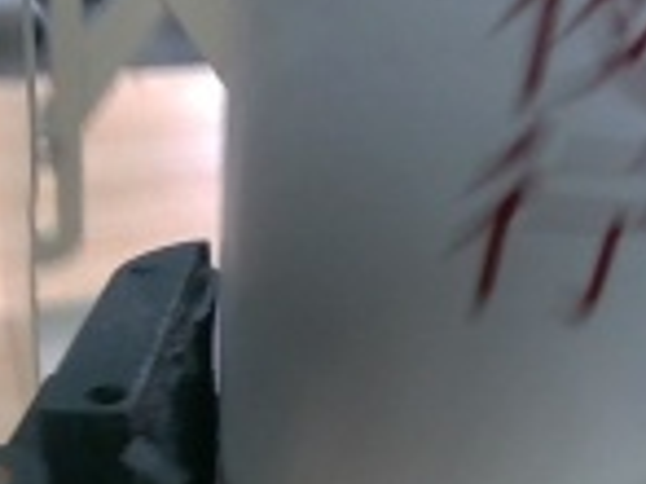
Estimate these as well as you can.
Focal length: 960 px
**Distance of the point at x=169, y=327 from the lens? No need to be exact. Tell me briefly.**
Maybe 8 cm.

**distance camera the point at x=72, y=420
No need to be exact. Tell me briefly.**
Around 7 cm.

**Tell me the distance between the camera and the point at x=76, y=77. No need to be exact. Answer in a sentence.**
I'd estimate 24 cm.

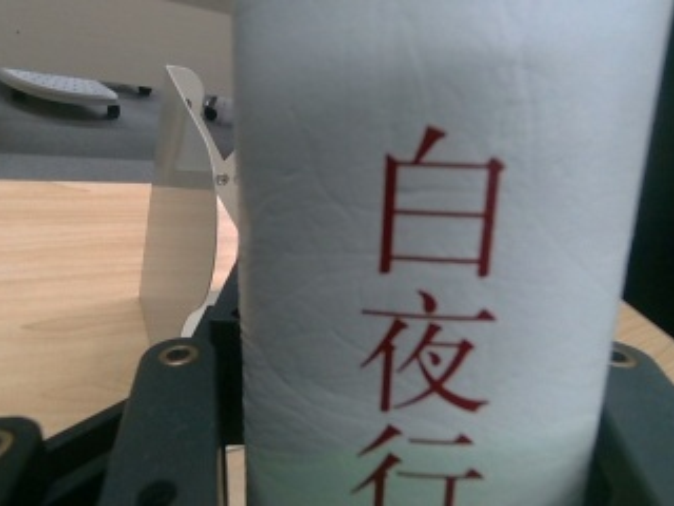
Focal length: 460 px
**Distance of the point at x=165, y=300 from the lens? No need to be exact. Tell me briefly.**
Maybe 28 cm.

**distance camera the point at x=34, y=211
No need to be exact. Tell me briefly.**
Around 37 cm.

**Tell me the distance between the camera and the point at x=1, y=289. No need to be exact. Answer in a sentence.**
I'd estimate 30 cm.

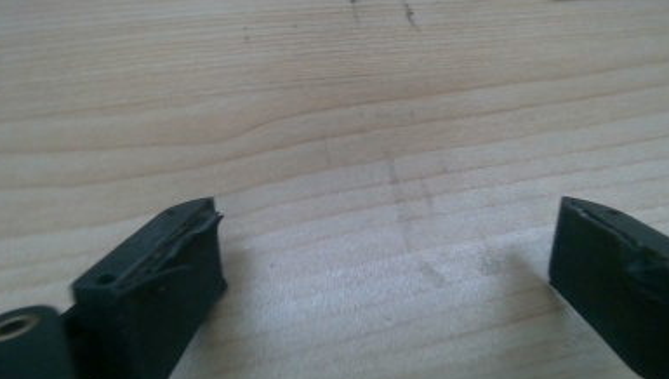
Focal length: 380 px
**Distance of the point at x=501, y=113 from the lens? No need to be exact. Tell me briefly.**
Maybe 13 cm.

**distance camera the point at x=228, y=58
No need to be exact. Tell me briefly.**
Around 14 cm.

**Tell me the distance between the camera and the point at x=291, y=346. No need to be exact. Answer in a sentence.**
I'd estimate 9 cm.

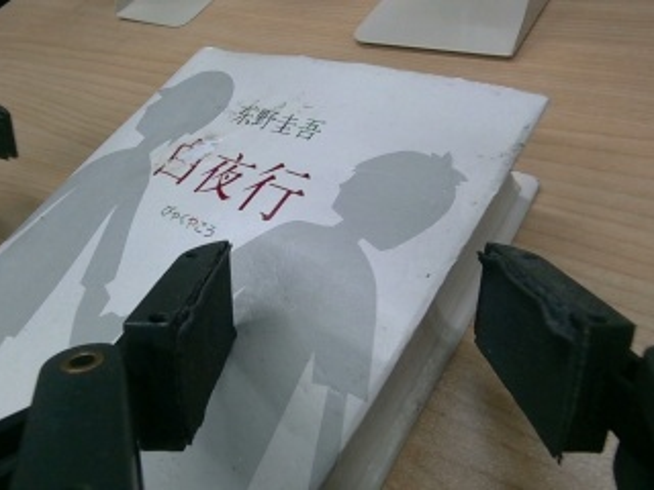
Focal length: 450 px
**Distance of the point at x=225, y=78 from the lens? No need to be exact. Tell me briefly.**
Maybe 17 cm.

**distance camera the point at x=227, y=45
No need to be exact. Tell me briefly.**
Around 27 cm.

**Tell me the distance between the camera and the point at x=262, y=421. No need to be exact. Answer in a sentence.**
I'd estimate 8 cm.

